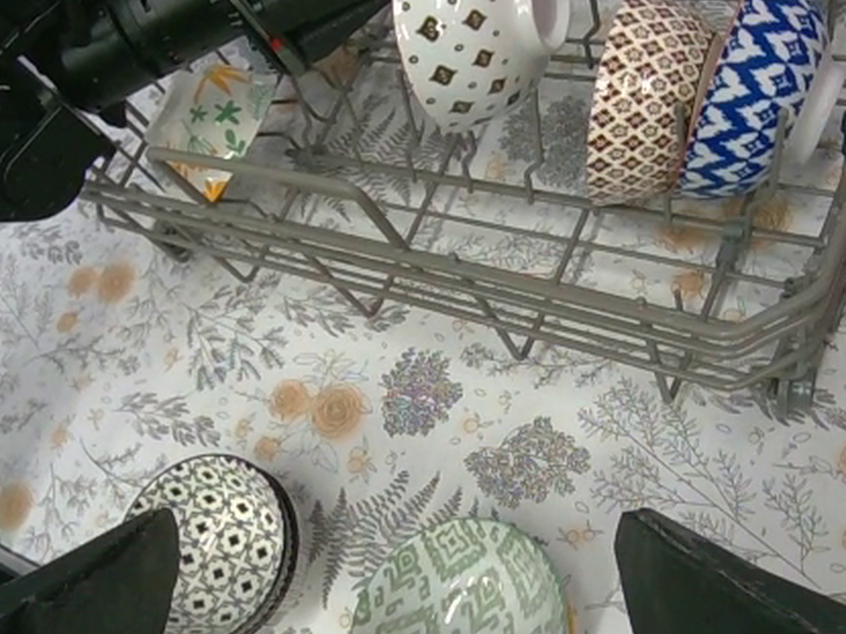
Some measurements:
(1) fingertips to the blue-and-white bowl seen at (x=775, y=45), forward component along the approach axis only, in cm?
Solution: 27.8 cm
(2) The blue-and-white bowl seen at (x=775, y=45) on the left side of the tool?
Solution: no
